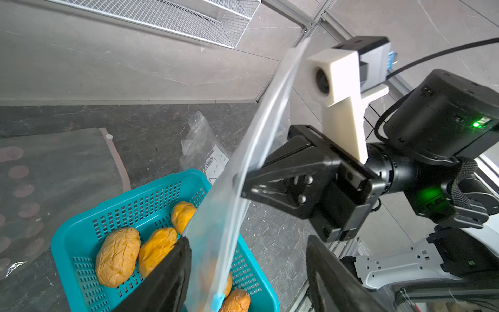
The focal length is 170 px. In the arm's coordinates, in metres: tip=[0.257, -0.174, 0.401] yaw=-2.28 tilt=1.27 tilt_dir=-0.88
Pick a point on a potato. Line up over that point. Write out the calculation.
Potato: pixel (118, 252)
Where the gripper would land: (154, 304)
Offset right in the picture ≈ -0.090 m
Offset up in the picture ≈ 0.061 m
Picture right, in the arm's axes = (cos(yaw), sin(yaw)) = (cos(-2.28), sin(-2.28)) = (-0.651, -0.759)
Picture up, in the arm's axes = (-sin(yaw), cos(yaw)) = (0.759, -0.651)
Move = offset right × picture right + offset up × picture up = -0.090 × (-0.651, -0.759) + 0.061 × (0.759, -0.651) = (0.105, 0.029) m
Goal = tip + move = (0.257, -0.174) + (0.105, 0.029) = (0.362, -0.145) m
Length of the move = √(0.105² + 0.029²) = 0.109 m
Already lined up (within 0.02 m)? 0.109 ≥ 0.02, so no
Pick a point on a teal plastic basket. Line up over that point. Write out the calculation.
Teal plastic basket: pixel (141, 208)
Where the gripper would land: (154, 304)
Offset right in the picture ≈ -0.083 m
Offset up in the picture ≈ 0.140 m
Picture right, in the arm's axes = (cos(yaw), sin(yaw)) = (cos(-2.28), sin(-2.28)) = (-0.651, -0.759)
Picture up, in the arm's axes = (-sin(yaw), cos(yaw)) = (0.759, -0.651)
Move = offset right × picture right + offset up × picture up = -0.083 × (-0.651, -0.759) + 0.140 × (0.759, -0.651) = (0.160, -0.028) m
Goal = tip + move = (0.257, -0.174) + (0.160, -0.028) = (0.417, -0.202) m
Length of the move = √(0.160² + (-0.028)²) = 0.162 m
Already lined up (within 0.02 m)? 0.162 ≥ 0.02, so no
